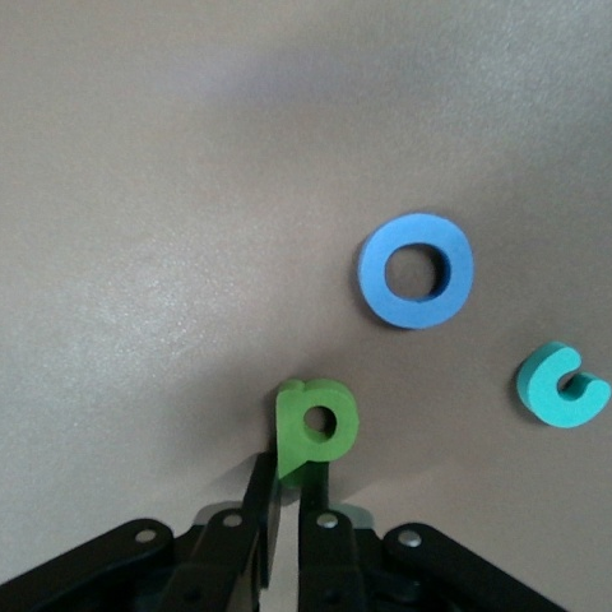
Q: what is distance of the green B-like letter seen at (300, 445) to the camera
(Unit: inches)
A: 5.9
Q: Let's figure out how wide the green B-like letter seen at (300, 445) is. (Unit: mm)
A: 24
